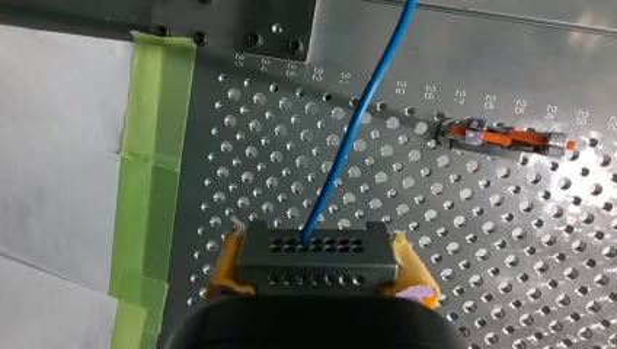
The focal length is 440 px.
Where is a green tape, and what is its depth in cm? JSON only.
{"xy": [163, 55], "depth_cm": 33.4}
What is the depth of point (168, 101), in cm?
33.9
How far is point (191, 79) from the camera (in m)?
0.33
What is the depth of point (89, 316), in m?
0.38
